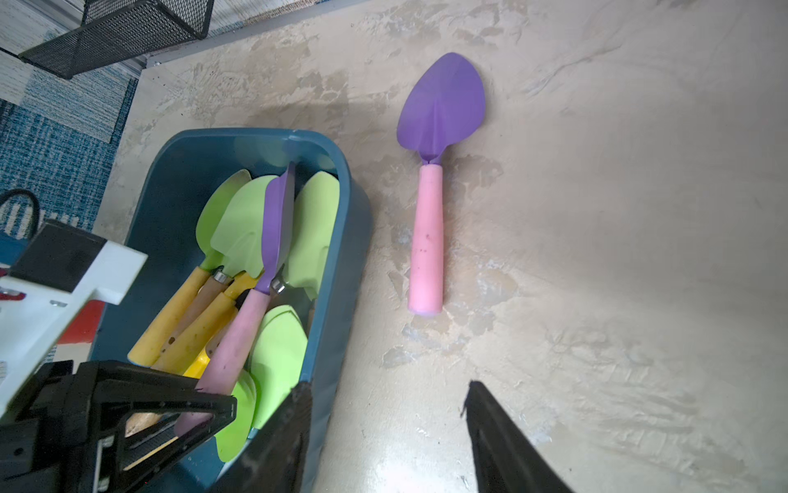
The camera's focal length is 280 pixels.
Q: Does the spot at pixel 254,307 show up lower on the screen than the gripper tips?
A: no
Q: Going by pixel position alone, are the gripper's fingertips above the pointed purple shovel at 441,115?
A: no
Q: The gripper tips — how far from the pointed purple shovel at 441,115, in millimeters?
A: 188 mm
